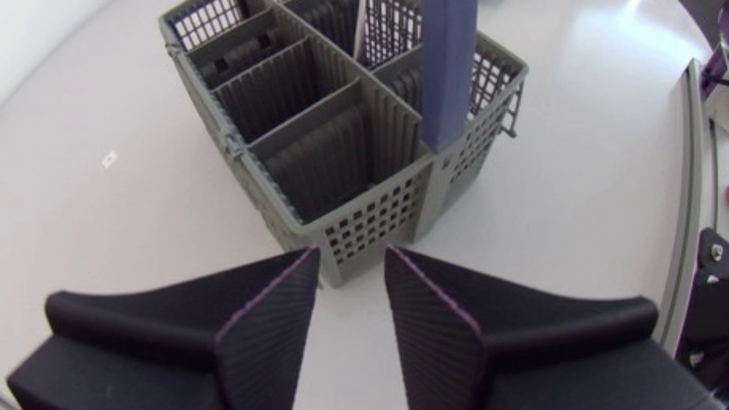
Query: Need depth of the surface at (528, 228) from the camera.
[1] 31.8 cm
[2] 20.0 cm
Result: 1
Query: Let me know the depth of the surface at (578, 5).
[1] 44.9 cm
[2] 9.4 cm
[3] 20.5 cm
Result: 1
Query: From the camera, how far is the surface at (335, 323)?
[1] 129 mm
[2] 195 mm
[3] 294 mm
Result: 3
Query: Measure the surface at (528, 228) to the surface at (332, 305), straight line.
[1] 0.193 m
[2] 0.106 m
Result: 1
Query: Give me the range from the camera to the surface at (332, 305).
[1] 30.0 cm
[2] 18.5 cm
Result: 1
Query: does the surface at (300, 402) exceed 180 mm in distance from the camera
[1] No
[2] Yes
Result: 2
